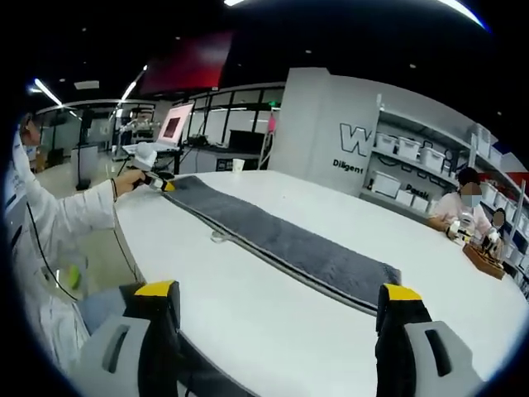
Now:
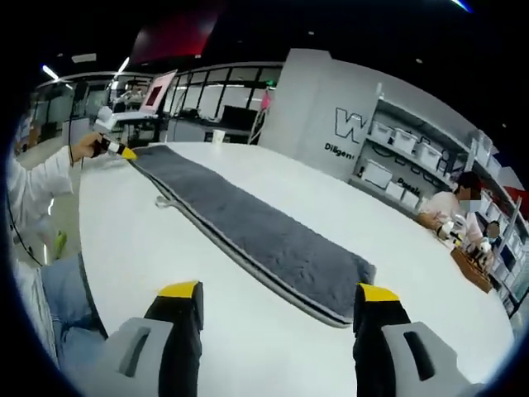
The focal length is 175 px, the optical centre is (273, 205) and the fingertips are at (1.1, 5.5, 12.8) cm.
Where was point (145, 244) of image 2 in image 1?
[218, 278]
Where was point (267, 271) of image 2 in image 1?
[326, 285]
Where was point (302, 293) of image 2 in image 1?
[354, 296]
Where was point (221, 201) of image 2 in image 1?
[270, 232]
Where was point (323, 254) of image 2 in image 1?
[361, 266]
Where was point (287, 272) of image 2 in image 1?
[339, 283]
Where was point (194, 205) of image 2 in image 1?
[250, 238]
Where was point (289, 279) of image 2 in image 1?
[343, 288]
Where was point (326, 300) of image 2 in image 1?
[372, 299]
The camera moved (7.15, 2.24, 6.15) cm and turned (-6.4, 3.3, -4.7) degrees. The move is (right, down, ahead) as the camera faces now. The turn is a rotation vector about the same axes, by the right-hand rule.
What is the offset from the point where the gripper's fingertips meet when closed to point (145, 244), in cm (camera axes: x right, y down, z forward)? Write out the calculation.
In image 1: (218, 278)
Lens distortion: too large to triangulate
Estimated depth ≈ 19.0 cm
Right of the camera ≈ -17.8 cm
Down from the camera ≈ 5.3 cm
Offset = (right, down, depth) - fingertips = (-17.8, 5.3, 19.0) - (1.1, 5.5, 12.8) = (-18.9, -0.2, 6.2) cm
Between the fingers? no
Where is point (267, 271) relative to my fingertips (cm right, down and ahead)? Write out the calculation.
In image 1: (326, 285)
Lens distortion: too large to triangulate
Estimated depth ≈ 22.0 cm
Right of the camera ≈ -0.8 cm
Down from the camera ≈ 8.7 cm
Offset = (right, down, depth) - fingertips = (-0.8, 8.7, 22.0) - (1.1, 5.5, 12.8) = (-1.9, 3.2, 9.2) cm
Between the fingers? no
